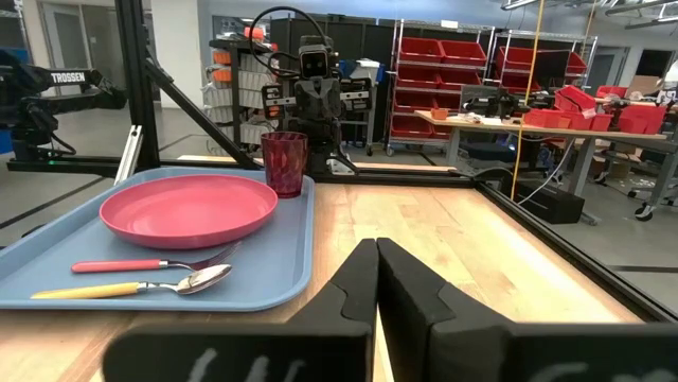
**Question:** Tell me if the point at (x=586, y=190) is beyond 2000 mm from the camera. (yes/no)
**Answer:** Yes

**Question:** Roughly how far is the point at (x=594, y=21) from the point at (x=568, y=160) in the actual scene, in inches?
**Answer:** 108.7 in

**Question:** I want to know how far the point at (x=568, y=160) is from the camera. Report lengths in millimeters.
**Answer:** 3472 mm

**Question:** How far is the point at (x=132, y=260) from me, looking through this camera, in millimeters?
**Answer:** 398 mm

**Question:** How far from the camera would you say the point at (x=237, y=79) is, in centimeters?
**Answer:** 254.4 cm

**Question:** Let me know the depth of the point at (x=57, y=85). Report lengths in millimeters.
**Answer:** 711 mm

